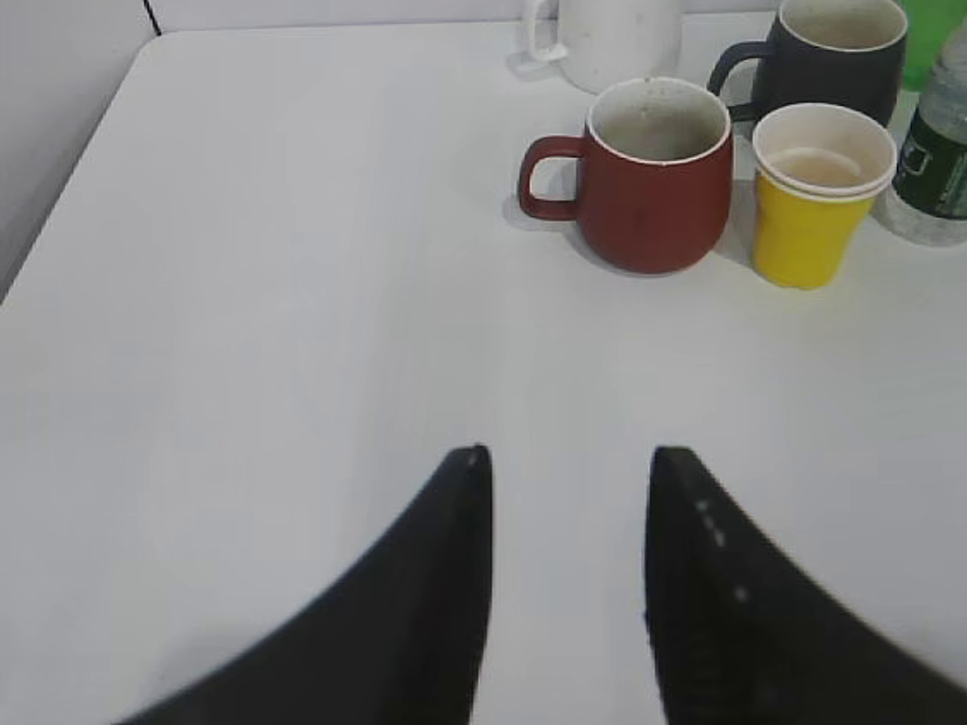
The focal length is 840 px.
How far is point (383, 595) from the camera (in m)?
0.08
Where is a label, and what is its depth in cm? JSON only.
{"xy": [954, 180], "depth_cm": 45.8}
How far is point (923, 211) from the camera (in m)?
0.48
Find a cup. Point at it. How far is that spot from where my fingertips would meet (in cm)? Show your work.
Where the fingertips would meet: pixel (568, 533), depth ≈ 12.0 cm
Cup: pixel (654, 215), depth ≈ 44.2 cm
Forward = object depth - fingertip depth = 44.2 - 12.0 = 32.2 cm
Right of the fingertips ≈ 5.3 cm
Down from the fingertips ≈ -7.2 cm
Total distance = sqrt(forward^2 + right^2 + down^2) = sqrt(32.2^2 + 5.3^2 + (-7.2)^2) = 33.4 cm
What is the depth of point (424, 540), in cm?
9.0
